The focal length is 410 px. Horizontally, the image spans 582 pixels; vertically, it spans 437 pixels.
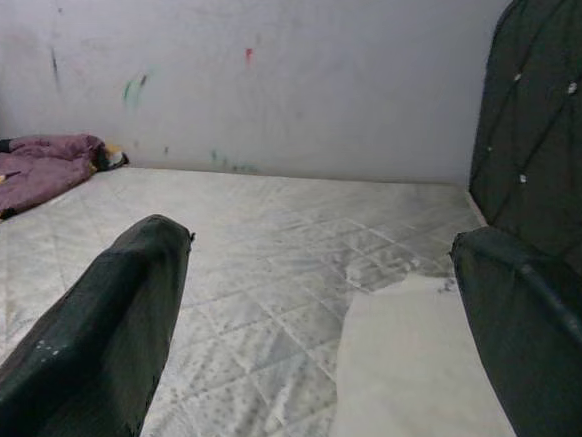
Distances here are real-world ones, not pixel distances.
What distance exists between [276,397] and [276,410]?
21 mm

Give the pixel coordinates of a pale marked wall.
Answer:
(269,74)

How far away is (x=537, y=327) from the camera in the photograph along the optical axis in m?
0.069

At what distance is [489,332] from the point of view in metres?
0.086

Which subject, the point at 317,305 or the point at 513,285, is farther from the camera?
the point at 317,305

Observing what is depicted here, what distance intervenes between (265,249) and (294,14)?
0.718 meters

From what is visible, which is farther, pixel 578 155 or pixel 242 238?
pixel 242 238

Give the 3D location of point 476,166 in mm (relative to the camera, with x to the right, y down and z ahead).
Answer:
(513, -143, 1121)

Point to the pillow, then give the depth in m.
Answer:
(414, 384), 0.364 m

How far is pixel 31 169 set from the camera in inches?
52.88

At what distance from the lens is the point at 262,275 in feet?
2.595

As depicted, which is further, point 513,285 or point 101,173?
point 101,173

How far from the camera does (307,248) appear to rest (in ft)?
2.922

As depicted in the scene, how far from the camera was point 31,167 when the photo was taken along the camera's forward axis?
4.438 ft

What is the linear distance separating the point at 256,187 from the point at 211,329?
666 mm

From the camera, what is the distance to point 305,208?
1.089 m

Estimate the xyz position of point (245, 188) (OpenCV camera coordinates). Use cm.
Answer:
(-13.9, -9.2, 124.7)

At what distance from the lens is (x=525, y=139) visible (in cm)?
78.5

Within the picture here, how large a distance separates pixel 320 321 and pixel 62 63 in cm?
133.1
